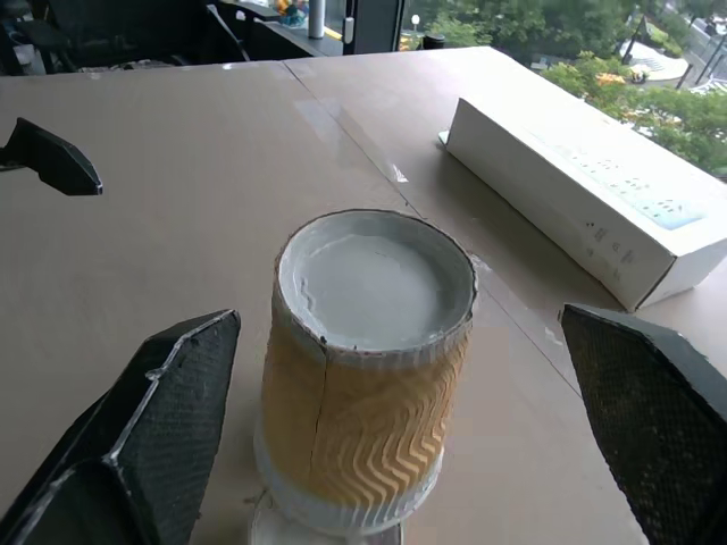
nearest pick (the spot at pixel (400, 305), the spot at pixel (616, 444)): The spot at pixel (616, 444).
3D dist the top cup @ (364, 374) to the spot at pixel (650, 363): 0.053 m.
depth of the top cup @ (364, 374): 0.097 m.
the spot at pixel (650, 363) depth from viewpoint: 0.071 m.
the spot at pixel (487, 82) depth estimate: 0.658 m.
